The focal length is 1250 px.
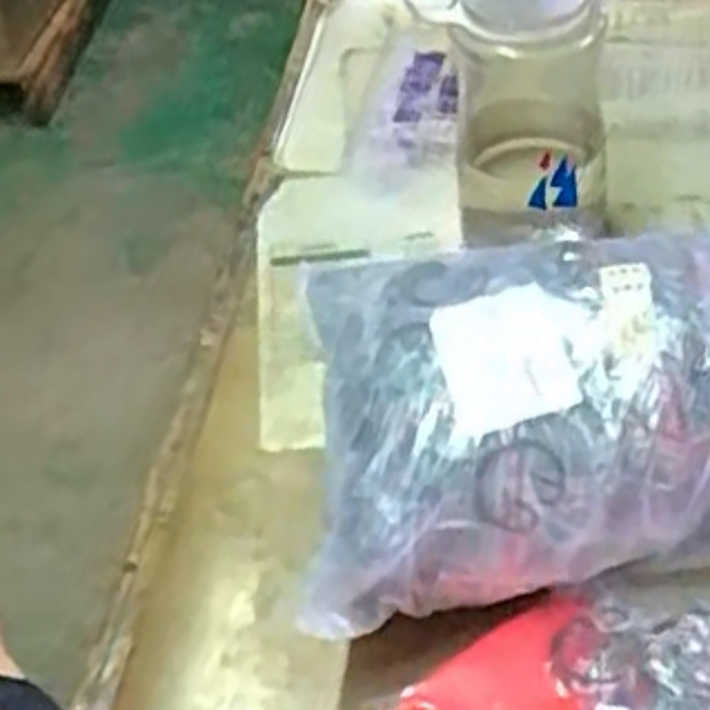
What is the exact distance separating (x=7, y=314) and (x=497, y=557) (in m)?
1.700

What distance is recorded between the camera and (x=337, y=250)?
2.423 feet

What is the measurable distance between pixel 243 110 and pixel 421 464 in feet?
6.031

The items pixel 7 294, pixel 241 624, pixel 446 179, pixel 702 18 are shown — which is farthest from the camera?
pixel 7 294

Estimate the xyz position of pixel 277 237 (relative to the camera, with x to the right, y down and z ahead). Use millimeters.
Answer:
(-47, -72, 767)

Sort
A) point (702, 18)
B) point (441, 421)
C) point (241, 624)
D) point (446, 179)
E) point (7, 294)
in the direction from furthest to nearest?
point (7, 294), point (702, 18), point (446, 179), point (241, 624), point (441, 421)

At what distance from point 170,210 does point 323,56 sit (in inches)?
48.75

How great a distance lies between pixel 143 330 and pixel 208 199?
0.772ft

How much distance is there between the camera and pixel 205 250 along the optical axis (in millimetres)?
2052

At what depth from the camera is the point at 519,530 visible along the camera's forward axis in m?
0.514

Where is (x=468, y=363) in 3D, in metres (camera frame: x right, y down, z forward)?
(0.048, 0.004, 0.530)

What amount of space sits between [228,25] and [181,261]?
54.8 cm

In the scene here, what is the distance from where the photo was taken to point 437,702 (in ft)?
1.692

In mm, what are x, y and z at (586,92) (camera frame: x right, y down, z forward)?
(132, -150, 698)

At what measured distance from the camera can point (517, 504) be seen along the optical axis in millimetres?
512

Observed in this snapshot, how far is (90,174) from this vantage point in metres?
2.157

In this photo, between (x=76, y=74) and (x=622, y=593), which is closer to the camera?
(x=622, y=593)

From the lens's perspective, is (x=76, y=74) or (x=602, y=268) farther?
(x=76, y=74)

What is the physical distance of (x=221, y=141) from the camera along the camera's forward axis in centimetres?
217.5

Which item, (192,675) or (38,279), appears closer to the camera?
(192,675)

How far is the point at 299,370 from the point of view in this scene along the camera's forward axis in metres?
0.677

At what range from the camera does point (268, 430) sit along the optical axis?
66.0 centimetres

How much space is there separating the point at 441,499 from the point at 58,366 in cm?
161.1
